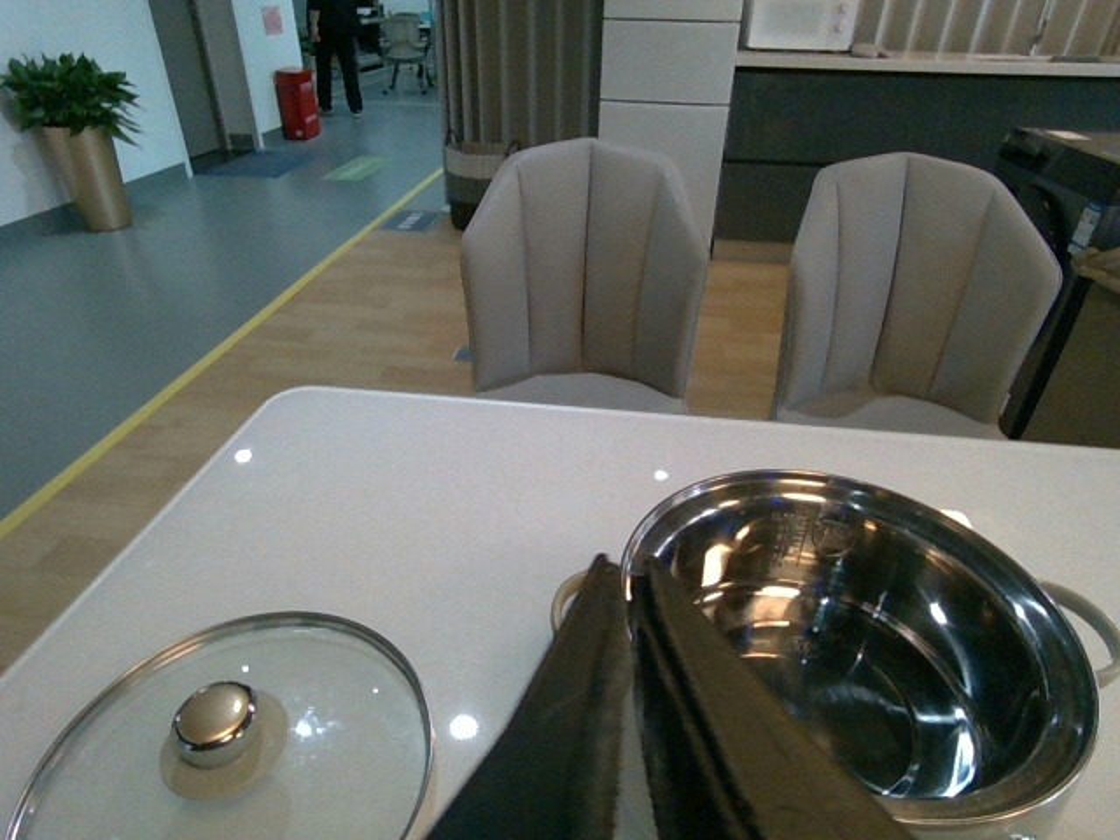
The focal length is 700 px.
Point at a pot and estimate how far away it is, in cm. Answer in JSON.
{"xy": [912, 646], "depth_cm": 43.9}
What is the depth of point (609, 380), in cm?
155.6
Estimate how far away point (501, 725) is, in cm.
6.6
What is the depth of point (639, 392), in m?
1.508
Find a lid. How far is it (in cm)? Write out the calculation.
Position in the image: (277, 725)
Opposite edges: (68, 727), (428, 724)
Apparent size = √((428 − 68)² + (727 − 724)²) = 360 px
Physical size ≈ 23.5 cm
Depth = focal length × physical size / apparent size = 700 × 23.5 / 360 = 45.7 cm
